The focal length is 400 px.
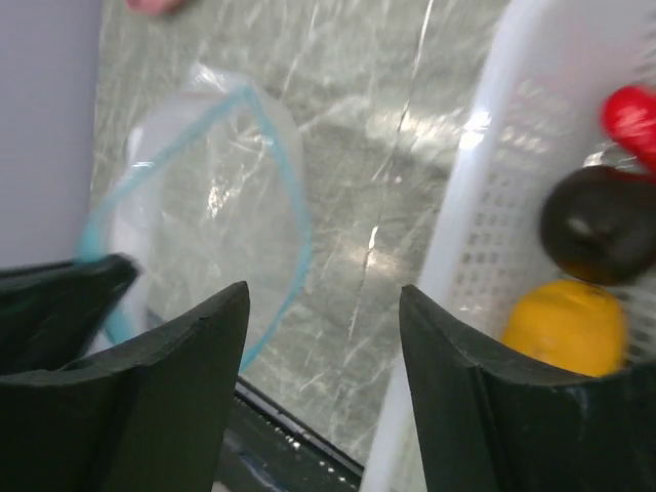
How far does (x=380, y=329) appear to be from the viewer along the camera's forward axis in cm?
34.0

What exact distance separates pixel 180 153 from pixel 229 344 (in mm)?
408

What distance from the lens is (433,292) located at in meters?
0.199

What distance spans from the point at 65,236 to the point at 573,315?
0.708 m

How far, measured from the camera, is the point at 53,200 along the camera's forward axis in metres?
0.610

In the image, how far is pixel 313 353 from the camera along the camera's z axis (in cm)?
38.6

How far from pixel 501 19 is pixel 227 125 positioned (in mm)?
321

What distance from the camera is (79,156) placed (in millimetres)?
621

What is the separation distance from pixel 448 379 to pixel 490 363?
1.2cm

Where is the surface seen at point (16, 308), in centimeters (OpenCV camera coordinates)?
(-13.9, 2.8, 17.3)

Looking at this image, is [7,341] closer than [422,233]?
Yes

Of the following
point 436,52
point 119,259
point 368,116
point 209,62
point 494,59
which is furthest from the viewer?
point 209,62

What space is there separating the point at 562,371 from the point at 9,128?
0.701 m

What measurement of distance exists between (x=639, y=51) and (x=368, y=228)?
0.204 metres

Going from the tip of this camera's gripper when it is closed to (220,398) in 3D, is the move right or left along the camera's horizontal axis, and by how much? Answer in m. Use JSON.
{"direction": "left", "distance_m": 0.029}

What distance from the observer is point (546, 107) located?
0.198m

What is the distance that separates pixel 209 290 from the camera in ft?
1.545

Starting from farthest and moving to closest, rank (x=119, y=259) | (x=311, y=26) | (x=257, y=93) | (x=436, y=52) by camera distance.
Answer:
(x=257, y=93) → (x=311, y=26) → (x=436, y=52) → (x=119, y=259)

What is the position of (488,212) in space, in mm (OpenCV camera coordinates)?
(76, -16, 200)

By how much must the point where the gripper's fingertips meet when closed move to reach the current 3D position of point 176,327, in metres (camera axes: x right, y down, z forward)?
(-0.034, 0.002, -0.049)

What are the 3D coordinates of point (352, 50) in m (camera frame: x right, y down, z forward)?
(0.013, -0.160, 0.332)

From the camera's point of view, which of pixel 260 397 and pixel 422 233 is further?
pixel 260 397

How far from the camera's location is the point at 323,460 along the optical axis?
389 millimetres

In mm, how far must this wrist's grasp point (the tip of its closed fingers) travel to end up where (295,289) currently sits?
247

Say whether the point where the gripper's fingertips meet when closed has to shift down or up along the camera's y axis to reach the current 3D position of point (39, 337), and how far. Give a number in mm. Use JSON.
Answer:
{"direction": "down", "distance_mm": 24}

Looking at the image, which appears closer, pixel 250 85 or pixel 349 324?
pixel 349 324

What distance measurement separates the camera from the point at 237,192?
1.403 feet
